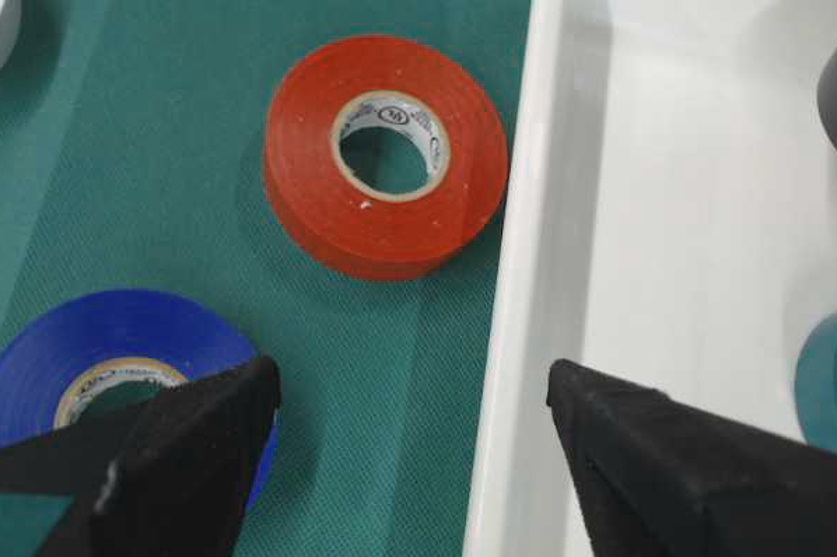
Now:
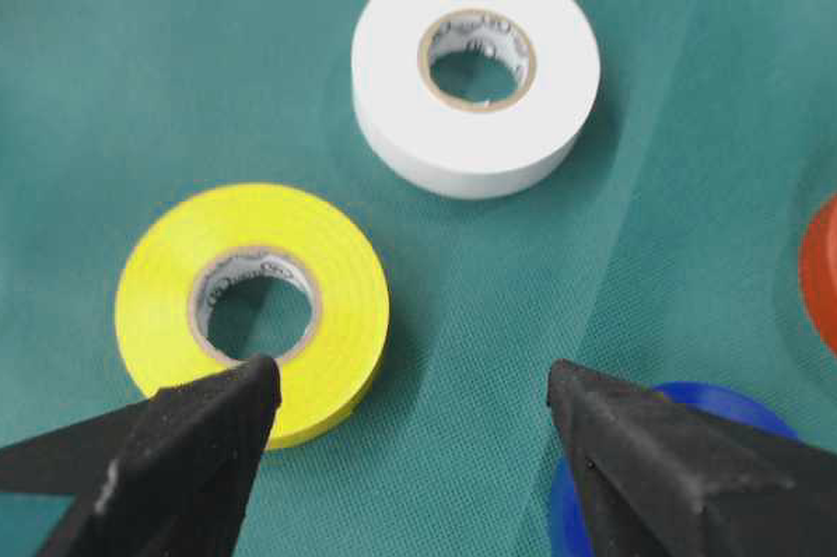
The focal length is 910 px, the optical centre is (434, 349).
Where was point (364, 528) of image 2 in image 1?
out of view
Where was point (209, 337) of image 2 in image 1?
out of view
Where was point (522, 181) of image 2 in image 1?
out of view
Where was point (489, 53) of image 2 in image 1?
out of view
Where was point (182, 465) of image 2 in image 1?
on the gripper
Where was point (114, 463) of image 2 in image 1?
on the gripper
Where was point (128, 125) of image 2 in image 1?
out of view
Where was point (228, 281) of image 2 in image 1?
out of view
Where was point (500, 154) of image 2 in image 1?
out of view
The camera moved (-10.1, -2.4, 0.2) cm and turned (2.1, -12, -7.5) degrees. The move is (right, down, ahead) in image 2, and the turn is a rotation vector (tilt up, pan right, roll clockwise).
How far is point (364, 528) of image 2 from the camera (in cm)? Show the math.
Match in image 1: out of view, so can't triangulate
Depth by eye ≈ 25.5 cm
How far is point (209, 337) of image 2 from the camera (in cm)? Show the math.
Match in image 1: out of view, so can't triangulate
Depth by eye ≈ 26.6 cm
